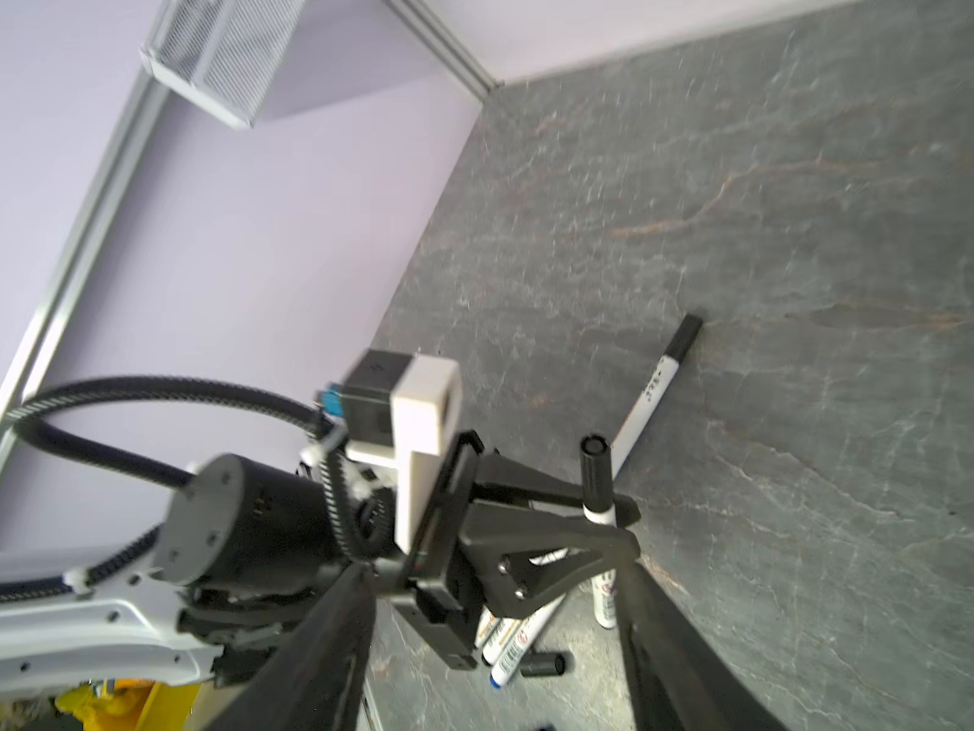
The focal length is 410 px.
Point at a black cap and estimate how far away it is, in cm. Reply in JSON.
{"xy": [595, 448], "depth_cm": 17.4}
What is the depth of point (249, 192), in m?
0.594
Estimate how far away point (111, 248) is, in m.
0.536
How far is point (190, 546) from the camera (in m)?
0.190
